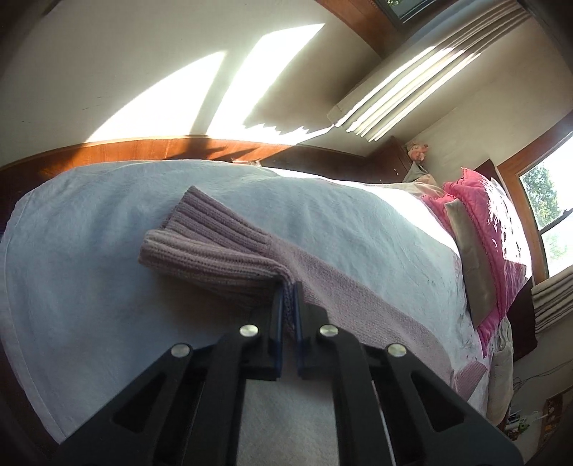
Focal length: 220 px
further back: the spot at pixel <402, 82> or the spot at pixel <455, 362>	the spot at pixel <402, 82>
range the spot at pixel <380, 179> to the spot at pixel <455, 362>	1468 millimetres
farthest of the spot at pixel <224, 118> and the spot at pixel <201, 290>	the spot at pixel <224, 118>
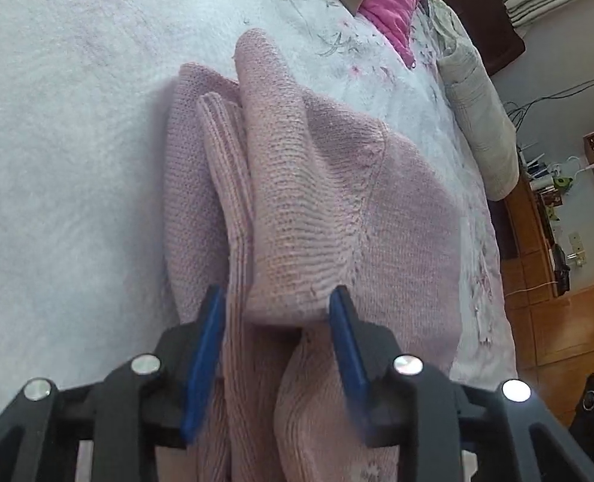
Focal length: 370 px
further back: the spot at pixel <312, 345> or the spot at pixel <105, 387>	the spot at pixel <312, 345>
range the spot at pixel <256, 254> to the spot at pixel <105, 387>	70 millimetres
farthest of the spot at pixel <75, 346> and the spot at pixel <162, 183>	the spot at pixel <162, 183>
